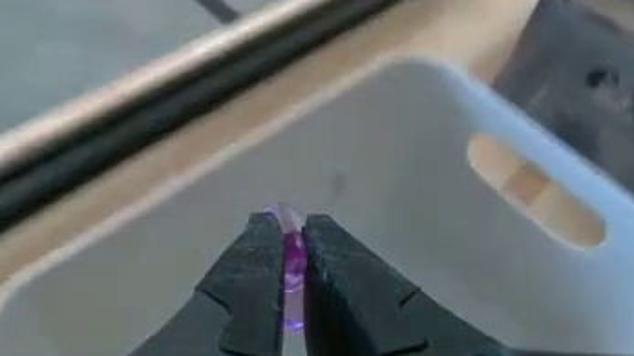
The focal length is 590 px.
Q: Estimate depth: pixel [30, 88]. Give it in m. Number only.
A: 1.340
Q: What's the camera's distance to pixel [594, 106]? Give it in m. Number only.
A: 0.306
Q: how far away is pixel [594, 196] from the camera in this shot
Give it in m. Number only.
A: 0.219
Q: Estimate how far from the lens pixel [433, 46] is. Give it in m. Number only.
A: 0.380
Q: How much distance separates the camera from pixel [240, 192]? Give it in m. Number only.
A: 0.195
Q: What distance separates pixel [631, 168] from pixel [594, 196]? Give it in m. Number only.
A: 0.114
